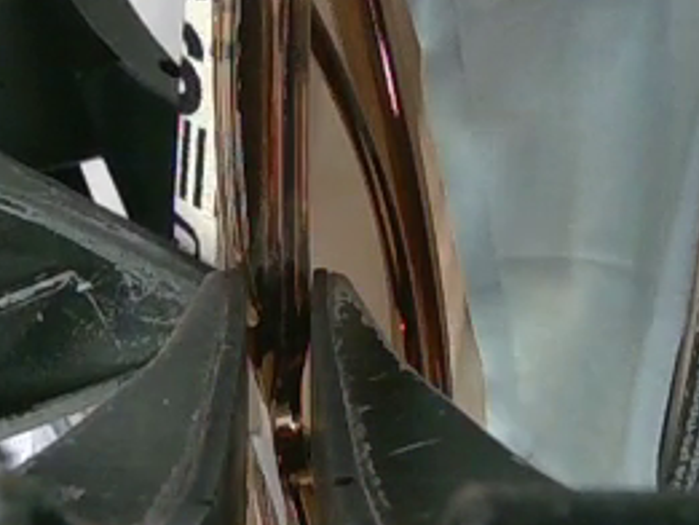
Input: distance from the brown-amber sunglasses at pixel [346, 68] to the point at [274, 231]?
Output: 2.6 centimetres.
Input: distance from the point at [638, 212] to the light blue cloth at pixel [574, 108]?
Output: 2.4 centimetres.
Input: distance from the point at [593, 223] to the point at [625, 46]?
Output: 3.6 centimetres.
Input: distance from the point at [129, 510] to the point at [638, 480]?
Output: 15.1 centimetres.
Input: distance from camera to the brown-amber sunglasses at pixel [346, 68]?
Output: 14.8 centimetres.
